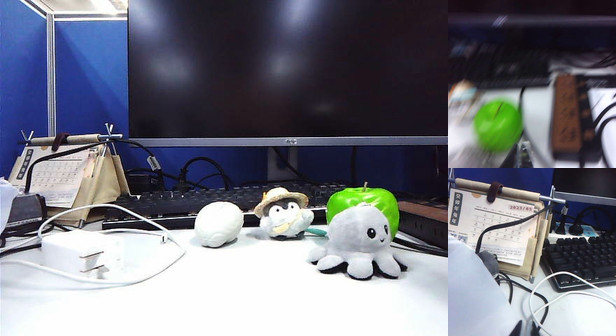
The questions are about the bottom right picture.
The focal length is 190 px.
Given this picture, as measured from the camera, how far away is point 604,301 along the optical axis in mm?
330

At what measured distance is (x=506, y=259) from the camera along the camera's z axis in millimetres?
347

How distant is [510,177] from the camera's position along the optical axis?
1.663ft

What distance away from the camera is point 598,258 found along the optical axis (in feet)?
1.256

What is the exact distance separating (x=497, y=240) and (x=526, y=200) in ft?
0.298

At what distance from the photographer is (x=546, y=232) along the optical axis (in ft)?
1.303

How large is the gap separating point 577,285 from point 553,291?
46mm

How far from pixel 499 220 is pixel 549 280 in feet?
0.486

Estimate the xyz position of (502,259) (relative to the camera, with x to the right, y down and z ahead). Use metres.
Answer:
(-0.055, 0.014, 0.348)

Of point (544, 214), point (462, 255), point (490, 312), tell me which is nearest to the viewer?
point (490, 312)

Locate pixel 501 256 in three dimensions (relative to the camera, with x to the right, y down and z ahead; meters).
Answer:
(-0.057, 0.009, 0.348)

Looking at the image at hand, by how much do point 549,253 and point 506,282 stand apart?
10.4 cm

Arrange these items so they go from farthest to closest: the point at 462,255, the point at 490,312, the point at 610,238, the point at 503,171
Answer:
1. the point at 503,171
2. the point at 610,238
3. the point at 462,255
4. the point at 490,312

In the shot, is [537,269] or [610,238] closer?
[537,269]

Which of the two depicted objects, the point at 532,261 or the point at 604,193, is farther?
the point at 604,193

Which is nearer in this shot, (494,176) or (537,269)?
(537,269)

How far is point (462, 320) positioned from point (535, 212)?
0.673 ft

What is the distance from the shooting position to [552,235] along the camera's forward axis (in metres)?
0.461

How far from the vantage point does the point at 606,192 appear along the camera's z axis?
38.8cm

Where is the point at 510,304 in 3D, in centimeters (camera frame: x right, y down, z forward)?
(-3.4, 8.4, 30.5)

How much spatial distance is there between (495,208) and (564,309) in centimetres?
21.4

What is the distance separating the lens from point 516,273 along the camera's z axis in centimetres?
35.7

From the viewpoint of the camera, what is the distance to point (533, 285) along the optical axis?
1.139 feet
